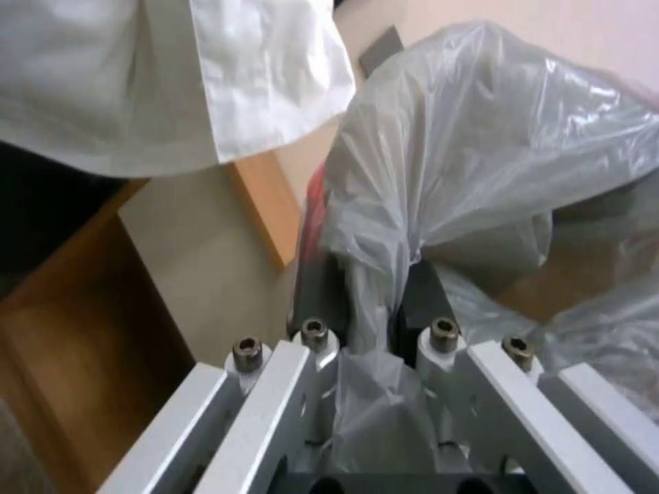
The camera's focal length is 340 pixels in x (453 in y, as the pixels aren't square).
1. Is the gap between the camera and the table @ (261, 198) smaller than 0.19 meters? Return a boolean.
false
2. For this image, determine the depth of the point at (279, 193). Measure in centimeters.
58.7 centimeters
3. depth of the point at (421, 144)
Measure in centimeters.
12.6 centimeters
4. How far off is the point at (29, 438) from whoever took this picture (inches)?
18.7 inches
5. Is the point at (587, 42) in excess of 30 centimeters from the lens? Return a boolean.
true
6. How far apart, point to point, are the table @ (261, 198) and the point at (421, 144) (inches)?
13.7 inches
